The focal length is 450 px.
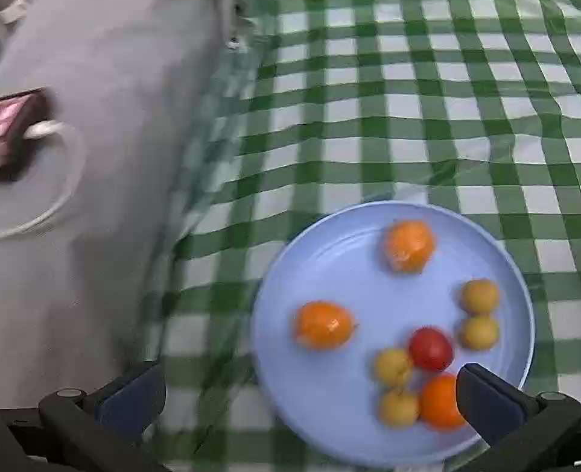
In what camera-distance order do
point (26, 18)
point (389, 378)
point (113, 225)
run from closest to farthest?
point (389, 378) → point (113, 225) → point (26, 18)

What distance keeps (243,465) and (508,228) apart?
0.906 ft

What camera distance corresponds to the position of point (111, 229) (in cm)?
30.3

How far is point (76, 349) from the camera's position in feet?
0.844

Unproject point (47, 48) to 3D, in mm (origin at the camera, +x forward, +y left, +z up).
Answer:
(325, 211, 164)

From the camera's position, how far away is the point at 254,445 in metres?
0.289

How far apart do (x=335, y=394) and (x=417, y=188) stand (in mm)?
183

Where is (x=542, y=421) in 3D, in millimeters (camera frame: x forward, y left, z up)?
(76, -51, -38)

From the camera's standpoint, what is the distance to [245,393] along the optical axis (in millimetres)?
306

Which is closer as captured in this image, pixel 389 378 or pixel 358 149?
pixel 389 378

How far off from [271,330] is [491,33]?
16.75 inches

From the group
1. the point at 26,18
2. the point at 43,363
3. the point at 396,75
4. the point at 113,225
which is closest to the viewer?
the point at 43,363

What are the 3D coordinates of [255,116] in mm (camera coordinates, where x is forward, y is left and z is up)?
(454, 37, 124)

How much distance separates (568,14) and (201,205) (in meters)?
0.490

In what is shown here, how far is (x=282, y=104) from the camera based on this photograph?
17.88 inches

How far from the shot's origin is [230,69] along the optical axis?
0.466 metres

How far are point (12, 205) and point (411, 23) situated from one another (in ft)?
1.533

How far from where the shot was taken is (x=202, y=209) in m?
0.393

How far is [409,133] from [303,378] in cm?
24.2

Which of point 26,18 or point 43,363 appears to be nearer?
point 43,363

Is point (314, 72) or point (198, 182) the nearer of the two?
point (198, 182)

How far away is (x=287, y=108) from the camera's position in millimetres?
449

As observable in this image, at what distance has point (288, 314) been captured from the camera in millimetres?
321
